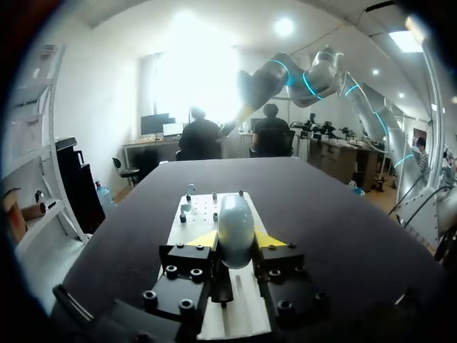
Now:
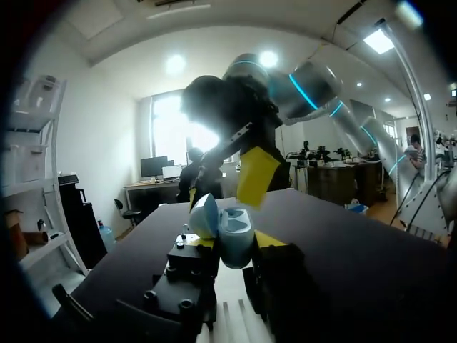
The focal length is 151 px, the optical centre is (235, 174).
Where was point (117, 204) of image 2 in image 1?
[115, 163]
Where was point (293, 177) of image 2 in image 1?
[294, 146]
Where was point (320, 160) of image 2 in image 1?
[324, 134]
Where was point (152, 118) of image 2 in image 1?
[155, 76]
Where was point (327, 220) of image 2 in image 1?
[332, 197]
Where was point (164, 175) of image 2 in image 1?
[165, 132]
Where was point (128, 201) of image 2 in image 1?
[126, 159]
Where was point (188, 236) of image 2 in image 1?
[191, 198]
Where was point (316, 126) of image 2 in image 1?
[325, 101]
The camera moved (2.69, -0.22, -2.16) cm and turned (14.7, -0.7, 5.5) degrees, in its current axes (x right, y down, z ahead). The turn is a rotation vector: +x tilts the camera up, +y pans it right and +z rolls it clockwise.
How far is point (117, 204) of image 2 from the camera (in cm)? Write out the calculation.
Match in image 1: (115, 163)
Lens distortion: too large to triangulate
Estimated depth ≈ 141.3 cm
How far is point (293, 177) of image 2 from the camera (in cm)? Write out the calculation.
Match in image 1: (294, 146)
Lens distortion: too large to triangulate
Estimated depth ≈ 265.9 cm
